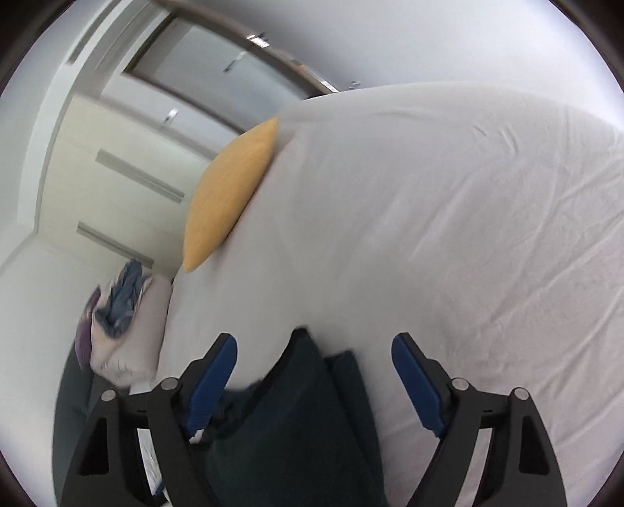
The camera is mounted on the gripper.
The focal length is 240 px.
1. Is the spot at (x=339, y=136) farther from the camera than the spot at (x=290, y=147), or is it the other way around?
the spot at (x=290, y=147)
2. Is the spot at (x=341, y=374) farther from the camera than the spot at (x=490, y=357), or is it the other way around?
the spot at (x=341, y=374)
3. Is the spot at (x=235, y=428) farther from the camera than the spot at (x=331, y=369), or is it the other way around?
the spot at (x=235, y=428)
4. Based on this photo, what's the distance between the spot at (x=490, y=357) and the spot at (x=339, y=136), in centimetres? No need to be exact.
36 cm
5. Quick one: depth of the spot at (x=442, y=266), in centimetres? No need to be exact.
14 cm
